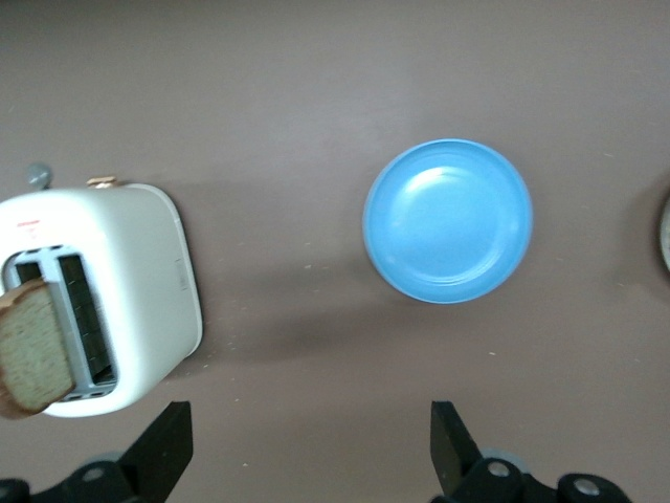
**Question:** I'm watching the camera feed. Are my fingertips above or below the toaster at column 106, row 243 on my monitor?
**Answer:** below

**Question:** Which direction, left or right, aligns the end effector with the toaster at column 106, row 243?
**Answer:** left

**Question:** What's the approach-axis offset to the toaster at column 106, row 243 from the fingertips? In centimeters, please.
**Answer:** 20.8

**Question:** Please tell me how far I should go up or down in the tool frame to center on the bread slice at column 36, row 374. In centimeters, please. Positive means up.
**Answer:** -5.6

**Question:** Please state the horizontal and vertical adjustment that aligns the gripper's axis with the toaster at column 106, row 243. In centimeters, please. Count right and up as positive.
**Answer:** (-20.1, +5.5)

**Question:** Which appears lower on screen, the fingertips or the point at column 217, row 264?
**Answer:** the fingertips

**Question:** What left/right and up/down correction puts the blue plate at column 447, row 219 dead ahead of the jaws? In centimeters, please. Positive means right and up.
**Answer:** (+14.4, +7.7)

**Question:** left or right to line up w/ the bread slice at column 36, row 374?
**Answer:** left

